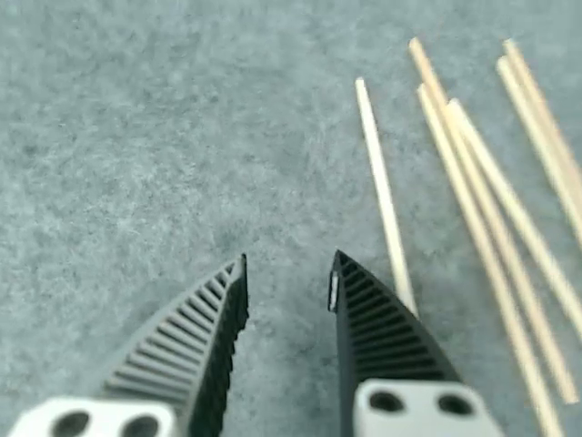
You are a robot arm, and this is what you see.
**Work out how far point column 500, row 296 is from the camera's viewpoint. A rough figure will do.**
Close to 18 centimetres.

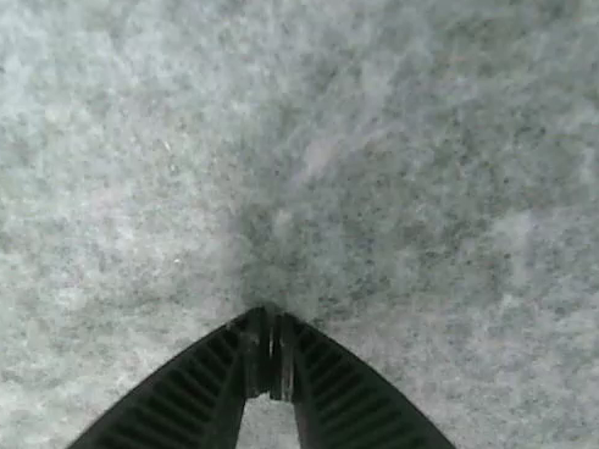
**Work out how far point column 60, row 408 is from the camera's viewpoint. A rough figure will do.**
Close to 13 centimetres.

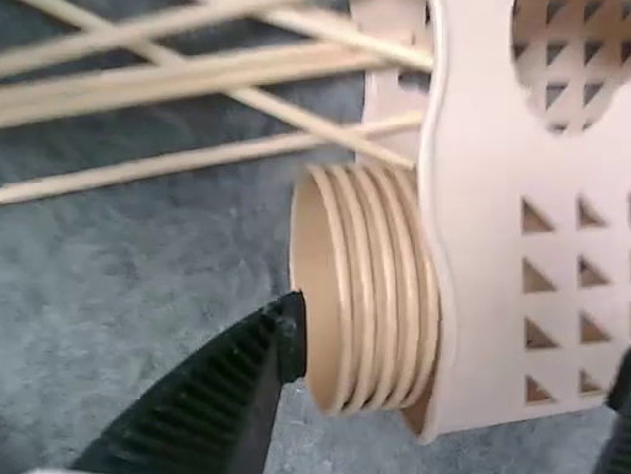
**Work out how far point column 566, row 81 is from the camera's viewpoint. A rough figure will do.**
Close to 22 centimetres.

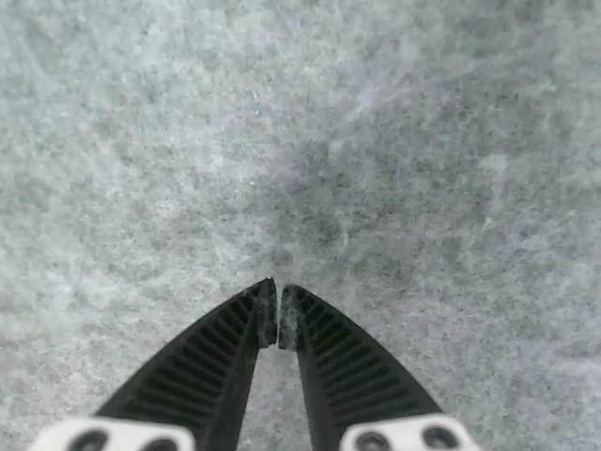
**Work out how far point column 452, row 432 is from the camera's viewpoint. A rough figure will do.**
Close to 7 centimetres.

